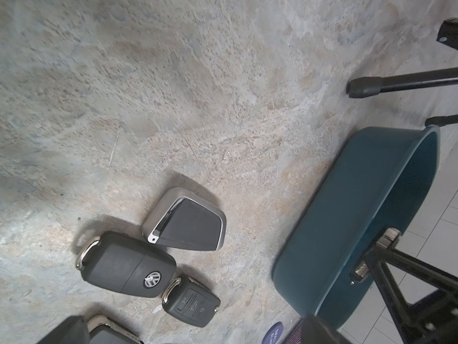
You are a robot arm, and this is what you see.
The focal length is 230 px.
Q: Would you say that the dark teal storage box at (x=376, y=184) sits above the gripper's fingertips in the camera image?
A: yes
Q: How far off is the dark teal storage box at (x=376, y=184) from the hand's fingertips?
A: 0.230 m
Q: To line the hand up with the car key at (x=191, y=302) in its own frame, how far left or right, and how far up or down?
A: left 0.003 m / down 0.078 m
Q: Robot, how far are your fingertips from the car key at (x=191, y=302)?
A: 0.108 m
